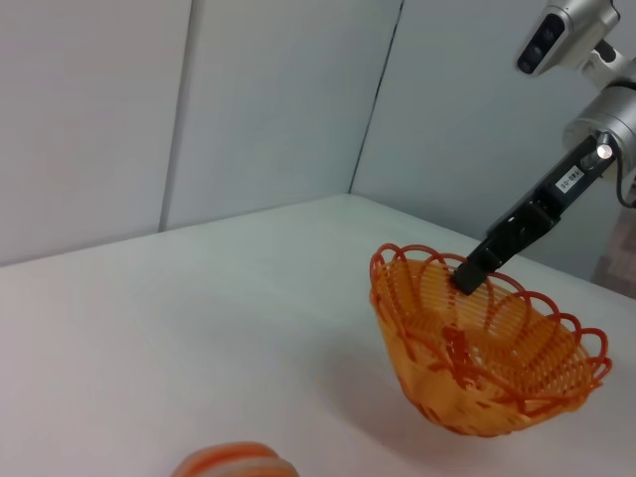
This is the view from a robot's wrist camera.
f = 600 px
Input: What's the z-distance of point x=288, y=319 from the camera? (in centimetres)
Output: Around 46.9 centimetres
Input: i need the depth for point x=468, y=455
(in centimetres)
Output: Around 36.1 centimetres
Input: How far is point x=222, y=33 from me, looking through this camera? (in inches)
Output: Around 21.3 inches
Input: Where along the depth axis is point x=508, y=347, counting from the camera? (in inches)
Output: Around 15.8 inches
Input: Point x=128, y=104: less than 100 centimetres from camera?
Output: Yep
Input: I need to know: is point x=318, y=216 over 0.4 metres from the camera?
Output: Yep
